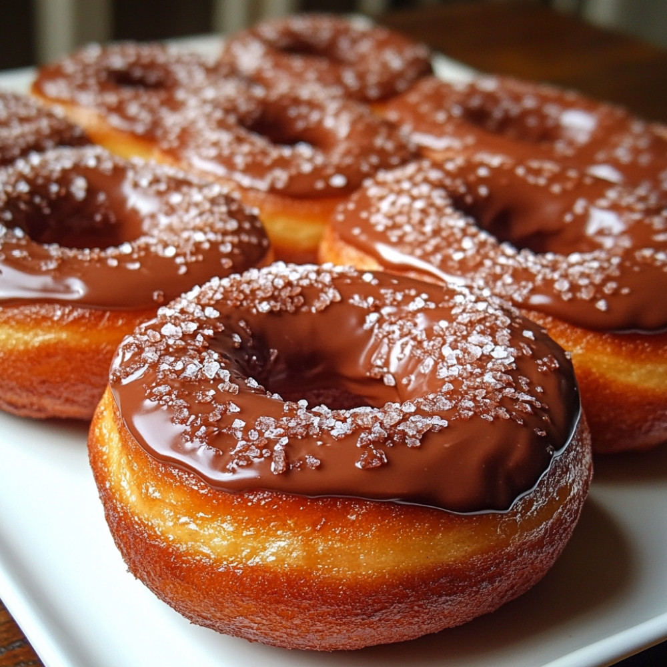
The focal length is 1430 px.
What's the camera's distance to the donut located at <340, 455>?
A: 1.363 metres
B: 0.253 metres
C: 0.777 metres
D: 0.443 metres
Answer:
B
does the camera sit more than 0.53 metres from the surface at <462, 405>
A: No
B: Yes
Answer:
A
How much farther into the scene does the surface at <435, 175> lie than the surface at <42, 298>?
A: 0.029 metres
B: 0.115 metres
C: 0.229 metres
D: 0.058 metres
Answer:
D
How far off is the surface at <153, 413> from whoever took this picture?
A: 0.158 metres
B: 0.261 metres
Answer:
B
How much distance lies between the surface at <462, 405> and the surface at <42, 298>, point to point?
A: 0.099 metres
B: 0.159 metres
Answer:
A
